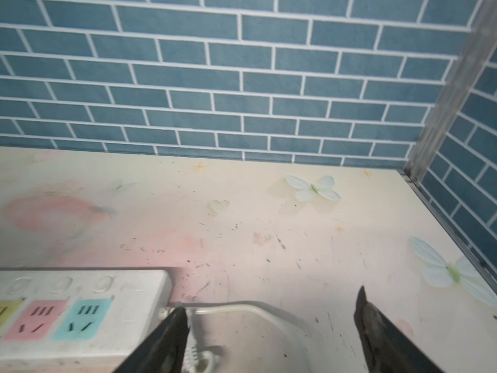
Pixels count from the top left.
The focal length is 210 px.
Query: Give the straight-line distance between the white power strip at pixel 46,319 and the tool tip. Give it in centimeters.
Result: around 24.7cm
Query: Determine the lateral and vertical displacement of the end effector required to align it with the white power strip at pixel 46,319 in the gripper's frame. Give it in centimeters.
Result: left 21.5cm / down 10.3cm
